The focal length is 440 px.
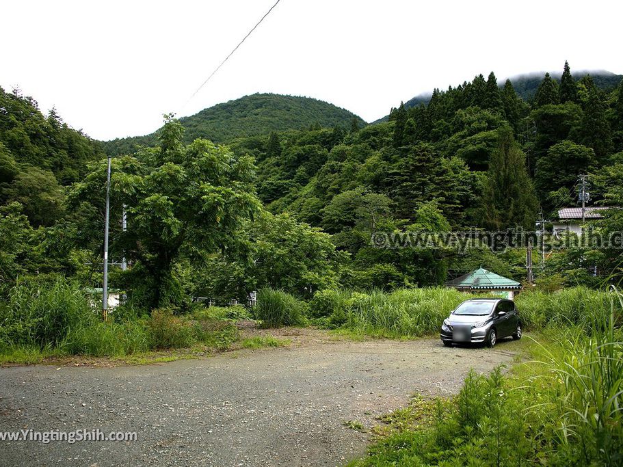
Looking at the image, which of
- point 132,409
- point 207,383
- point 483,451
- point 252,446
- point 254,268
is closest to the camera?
point 483,451

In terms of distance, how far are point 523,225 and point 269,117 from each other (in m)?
46.4

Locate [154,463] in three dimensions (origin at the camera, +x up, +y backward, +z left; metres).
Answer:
(-2.06, -3.96, 1.41)

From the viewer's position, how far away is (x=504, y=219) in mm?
40299

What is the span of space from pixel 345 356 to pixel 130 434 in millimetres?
6359

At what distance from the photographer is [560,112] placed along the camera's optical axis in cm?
5057

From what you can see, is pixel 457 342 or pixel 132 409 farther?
pixel 457 342

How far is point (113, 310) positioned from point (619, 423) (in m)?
12.3

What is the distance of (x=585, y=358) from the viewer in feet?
10.8

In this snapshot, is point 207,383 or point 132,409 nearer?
point 132,409

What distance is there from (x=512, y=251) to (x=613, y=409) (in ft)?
119

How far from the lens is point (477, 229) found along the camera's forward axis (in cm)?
3530

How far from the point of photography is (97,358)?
9.46m

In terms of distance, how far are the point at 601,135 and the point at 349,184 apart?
84.5 ft

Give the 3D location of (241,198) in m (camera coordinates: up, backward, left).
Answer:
(1.01, -12.83, 2.04)

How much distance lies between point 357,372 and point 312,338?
5.64 meters

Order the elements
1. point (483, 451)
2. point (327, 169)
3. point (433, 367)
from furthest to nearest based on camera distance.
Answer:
1. point (327, 169)
2. point (433, 367)
3. point (483, 451)

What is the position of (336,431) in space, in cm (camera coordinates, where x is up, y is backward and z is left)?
(-219, -487, -27)

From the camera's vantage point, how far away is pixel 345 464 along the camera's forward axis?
3.93 meters

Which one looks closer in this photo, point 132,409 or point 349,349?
point 132,409

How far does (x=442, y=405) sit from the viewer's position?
15.6ft

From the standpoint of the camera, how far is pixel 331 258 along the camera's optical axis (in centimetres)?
2156

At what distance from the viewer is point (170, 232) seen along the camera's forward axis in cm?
1286
